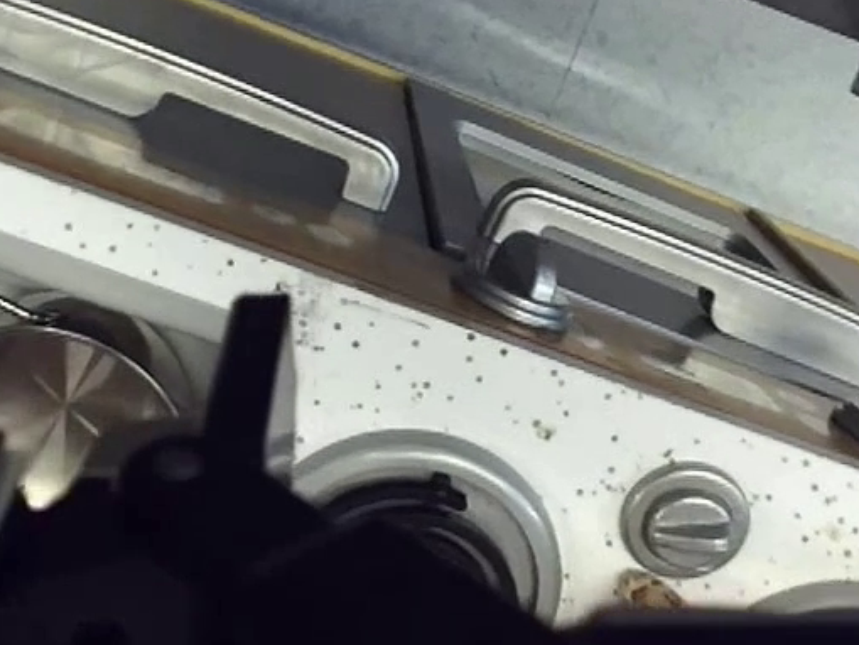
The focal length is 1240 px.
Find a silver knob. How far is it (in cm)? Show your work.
Location: (687, 509)
Edge pixels: (621, 520), (750, 520)
Span in pixels = 750 - 621 = 129 px
True span: about 5.4 cm
Depth = focal length * true span / span in pixels = 1240 * 5.4 / 129 = 51.9 cm
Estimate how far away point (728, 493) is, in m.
0.526
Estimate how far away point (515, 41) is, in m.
1.208
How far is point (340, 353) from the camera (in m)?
0.510
